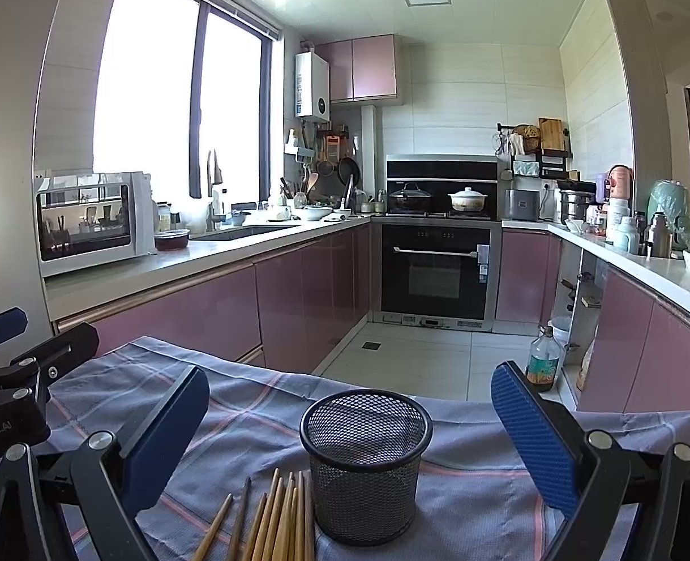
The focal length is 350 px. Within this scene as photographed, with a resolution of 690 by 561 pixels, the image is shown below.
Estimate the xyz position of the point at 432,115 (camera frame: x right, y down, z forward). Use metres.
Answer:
(0.718, -1.355, 2.574)

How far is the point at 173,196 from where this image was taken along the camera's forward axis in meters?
1.600

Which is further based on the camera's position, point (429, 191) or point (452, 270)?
point (429, 191)

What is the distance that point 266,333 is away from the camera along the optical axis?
4.184 feet

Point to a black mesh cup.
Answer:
(366, 463)

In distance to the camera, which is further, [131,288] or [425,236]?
[425,236]

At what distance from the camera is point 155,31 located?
3.977ft

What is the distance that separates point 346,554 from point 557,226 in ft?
6.890

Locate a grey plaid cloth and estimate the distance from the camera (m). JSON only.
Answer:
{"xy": [488, 531], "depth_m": 0.201}

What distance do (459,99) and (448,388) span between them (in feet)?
7.263

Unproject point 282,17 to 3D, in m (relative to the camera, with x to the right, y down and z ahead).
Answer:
(-0.464, -1.906, 1.969)

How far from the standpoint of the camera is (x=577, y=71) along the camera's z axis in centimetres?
172.8

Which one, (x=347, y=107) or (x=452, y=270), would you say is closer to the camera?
(x=452, y=270)

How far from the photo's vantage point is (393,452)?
0.228 meters

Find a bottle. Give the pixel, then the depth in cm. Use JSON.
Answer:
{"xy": [543, 362], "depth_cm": 149.4}

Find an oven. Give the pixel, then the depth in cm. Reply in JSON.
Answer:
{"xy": [434, 265], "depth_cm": 233.6}

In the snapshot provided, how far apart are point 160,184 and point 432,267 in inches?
70.01

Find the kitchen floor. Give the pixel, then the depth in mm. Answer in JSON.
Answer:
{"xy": [414, 356], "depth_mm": 2049}

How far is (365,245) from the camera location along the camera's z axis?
2443 mm

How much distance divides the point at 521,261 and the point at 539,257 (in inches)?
5.15

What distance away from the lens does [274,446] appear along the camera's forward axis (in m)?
0.318

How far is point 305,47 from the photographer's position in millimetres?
2313
